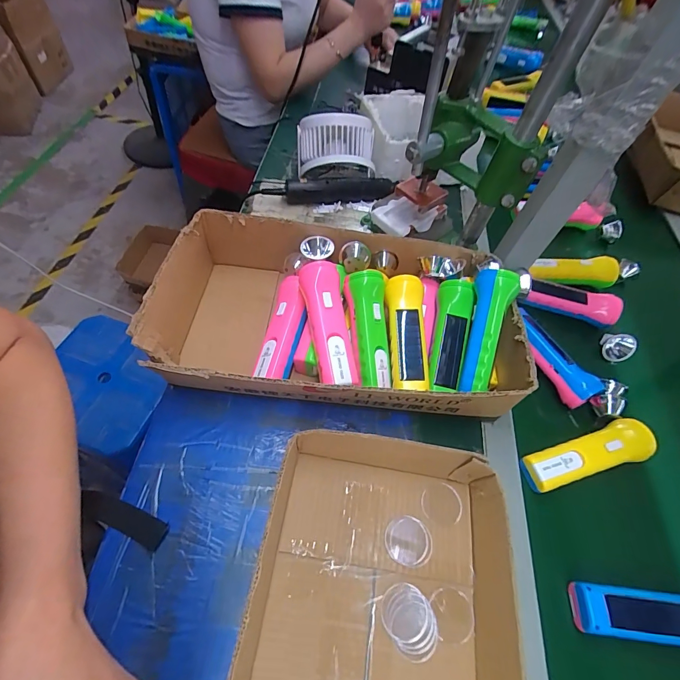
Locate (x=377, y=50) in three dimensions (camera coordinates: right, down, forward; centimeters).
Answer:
(9.4, -72.8, 92.9)

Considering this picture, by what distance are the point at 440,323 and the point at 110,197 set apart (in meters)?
1.811

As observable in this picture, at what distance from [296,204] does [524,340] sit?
0.434 metres

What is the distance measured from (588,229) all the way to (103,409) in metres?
1.014

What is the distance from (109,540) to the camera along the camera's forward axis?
0.365 meters

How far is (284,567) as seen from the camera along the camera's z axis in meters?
0.358

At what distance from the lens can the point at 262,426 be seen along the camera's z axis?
1.439ft

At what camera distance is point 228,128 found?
3.324 feet

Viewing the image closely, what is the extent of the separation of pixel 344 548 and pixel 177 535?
0.555ft

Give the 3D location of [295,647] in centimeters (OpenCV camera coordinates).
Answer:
(-4.0, 27.3, 32.9)

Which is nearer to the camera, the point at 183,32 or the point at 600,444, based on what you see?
the point at 600,444

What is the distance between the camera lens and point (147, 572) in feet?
1.159

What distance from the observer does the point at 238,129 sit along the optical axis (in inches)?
39.14

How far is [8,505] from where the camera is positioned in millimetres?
242

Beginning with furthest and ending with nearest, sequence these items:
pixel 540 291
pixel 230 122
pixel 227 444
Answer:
pixel 230 122
pixel 540 291
pixel 227 444

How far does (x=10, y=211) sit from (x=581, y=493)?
86.46 inches

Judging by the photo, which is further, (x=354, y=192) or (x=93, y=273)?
(x=93, y=273)

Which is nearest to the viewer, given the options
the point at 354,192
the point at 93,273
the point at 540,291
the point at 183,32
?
the point at 540,291

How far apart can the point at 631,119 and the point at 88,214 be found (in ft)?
6.169

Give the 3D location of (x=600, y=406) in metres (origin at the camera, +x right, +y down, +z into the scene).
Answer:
(0.348, 0.089, 0.495)

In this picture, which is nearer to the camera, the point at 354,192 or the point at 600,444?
the point at 600,444

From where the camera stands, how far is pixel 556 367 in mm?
498

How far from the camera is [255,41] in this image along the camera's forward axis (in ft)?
2.587
